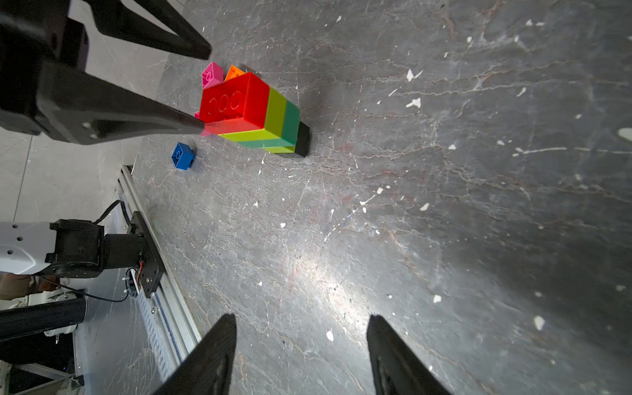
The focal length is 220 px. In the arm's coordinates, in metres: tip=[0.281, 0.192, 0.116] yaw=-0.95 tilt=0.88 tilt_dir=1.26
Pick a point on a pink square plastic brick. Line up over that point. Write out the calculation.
Pink square plastic brick: at (214, 73)
Going straight down, the gripper lands at: (383, 288)
Offset right in the picture: about -0.234 m
Offset up in the picture: about 0.276 m
Picture right, in the arm's axes = (cos(yaw), sin(yaw)) = (cos(-0.95), sin(-0.95)) = (0.582, -0.813)
Picture up, in the arm's axes = (-sin(yaw), cos(yaw)) = (0.813, 0.582)
Move = offset right * picture right + offset up * picture up = -0.234 * (0.582, -0.813) + 0.276 * (0.813, 0.582) = (0.088, 0.351) m
New position = tip + move = (0.281, 0.192) + (0.088, 0.351) = (0.369, 0.543) m
Distance to move = sqrt(0.088^2 + 0.351^2) = 0.362 m
Lined up already (within 0.02 m)? 0.362 >= 0.02, so no
